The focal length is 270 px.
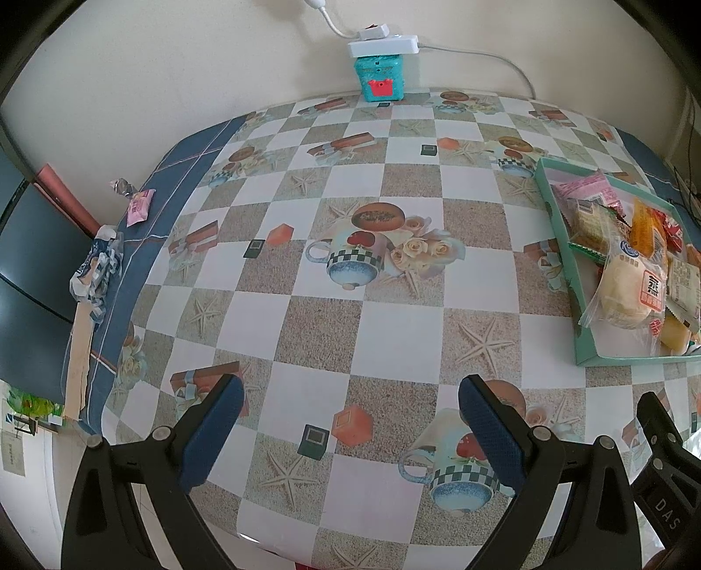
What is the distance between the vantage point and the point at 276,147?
1.218 feet

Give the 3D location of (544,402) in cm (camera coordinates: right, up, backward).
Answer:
(14.9, -7.7, -15.5)

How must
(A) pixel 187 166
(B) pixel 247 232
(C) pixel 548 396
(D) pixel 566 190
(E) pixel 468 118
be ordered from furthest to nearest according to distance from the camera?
(A) pixel 187 166
(E) pixel 468 118
(B) pixel 247 232
(D) pixel 566 190
(C) pixel 548 396

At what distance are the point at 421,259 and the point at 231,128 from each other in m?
0.536

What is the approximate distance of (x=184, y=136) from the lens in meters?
0.542

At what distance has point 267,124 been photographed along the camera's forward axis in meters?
0.427

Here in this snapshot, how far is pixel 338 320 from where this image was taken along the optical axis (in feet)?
0.727

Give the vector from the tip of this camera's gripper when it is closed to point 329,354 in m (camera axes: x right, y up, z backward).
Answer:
(-0.016, -0.007, -0.079)

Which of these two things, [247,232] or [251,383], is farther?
[247,232]

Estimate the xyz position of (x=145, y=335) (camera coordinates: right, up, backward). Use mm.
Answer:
(-256, -42, -265)

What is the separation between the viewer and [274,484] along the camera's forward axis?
0.169 m

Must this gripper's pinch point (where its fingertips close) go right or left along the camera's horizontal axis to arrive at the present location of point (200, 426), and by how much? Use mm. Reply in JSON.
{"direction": "left", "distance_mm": 46}

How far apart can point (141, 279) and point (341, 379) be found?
33.4cm

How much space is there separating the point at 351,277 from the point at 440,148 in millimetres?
217

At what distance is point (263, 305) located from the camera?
0.798ft

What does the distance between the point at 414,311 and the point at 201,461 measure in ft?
0.598

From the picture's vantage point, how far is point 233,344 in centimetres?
23.2

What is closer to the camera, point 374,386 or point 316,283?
point 374,386

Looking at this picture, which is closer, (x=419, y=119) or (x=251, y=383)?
(x=251, y=383)

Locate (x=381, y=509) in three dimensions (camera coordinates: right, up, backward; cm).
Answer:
(2.3, -14.7, -14.7)

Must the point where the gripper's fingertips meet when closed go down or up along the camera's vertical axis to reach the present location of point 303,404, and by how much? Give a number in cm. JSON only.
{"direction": "down", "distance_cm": 4.5}

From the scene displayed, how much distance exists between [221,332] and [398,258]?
18.2cm

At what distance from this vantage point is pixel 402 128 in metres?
0.327

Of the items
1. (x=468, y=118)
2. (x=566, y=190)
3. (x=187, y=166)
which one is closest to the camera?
(x=566, y=190)

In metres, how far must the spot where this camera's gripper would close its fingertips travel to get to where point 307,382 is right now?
0.085

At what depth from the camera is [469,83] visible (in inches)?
13.88

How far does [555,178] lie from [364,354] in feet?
1.008
